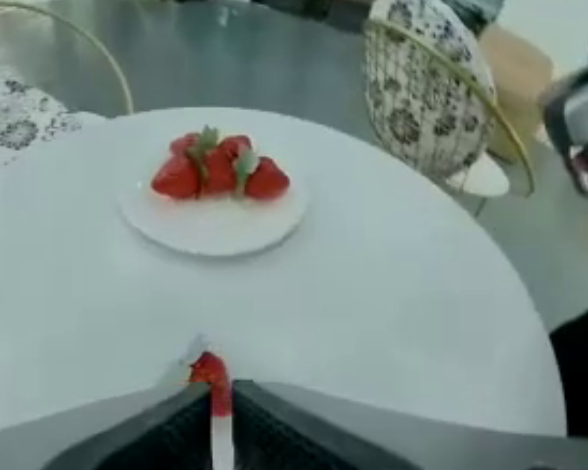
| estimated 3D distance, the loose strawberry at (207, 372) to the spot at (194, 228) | 11 cm. |
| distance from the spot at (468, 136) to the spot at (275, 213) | 49 cm. |
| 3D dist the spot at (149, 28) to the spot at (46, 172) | 309 cm. |
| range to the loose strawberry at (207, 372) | 14 cm. |
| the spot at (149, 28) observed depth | 246 cm. |
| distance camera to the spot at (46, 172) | 22 cm. |
